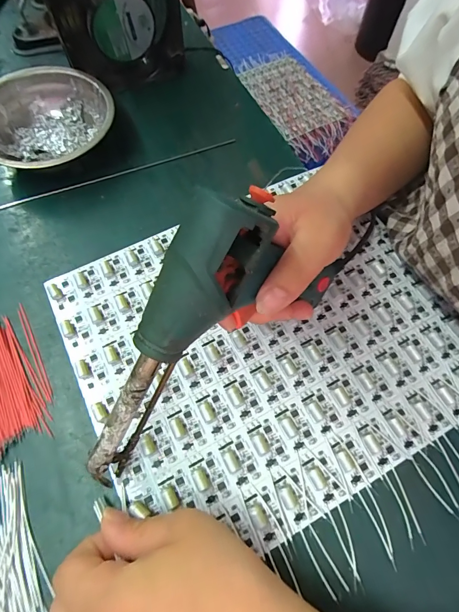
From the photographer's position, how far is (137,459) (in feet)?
0.78

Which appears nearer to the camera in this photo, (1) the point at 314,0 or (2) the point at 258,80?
(2) the point at 258,80

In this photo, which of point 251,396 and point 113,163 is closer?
point 251,396

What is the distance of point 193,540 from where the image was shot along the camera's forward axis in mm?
179

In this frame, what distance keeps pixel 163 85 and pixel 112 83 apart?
0.06m

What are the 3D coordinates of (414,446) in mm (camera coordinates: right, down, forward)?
(126, 95, 248)

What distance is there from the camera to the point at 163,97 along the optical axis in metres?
0.38

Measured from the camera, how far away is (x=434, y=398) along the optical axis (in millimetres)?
260

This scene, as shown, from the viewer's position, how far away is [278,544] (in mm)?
223

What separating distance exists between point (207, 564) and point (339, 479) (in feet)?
0.35

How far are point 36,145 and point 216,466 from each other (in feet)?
1.09

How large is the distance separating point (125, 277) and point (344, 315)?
18.0 centimetres

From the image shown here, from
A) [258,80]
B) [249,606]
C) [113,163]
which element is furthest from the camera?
[258,80]

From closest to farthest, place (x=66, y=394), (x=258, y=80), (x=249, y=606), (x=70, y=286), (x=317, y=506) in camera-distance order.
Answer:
(x=249, y=606), (x=317, y=506), (x=66, y=394), (x=70, y=286), (x=258, y=80)

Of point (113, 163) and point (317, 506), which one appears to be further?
point (113, 163)

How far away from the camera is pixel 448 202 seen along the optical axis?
0.21 metres

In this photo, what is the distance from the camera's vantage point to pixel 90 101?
0.34m

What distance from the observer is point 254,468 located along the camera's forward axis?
23.8 centimetres

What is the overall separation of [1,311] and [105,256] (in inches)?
3.55

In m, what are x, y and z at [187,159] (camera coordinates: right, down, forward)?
(-0.042, -0.146, 0.342)

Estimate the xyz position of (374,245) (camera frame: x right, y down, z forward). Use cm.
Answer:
(12.7, -5.4, 31.0)

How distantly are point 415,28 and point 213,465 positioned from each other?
1.228ft

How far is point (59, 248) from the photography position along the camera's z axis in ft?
0.99
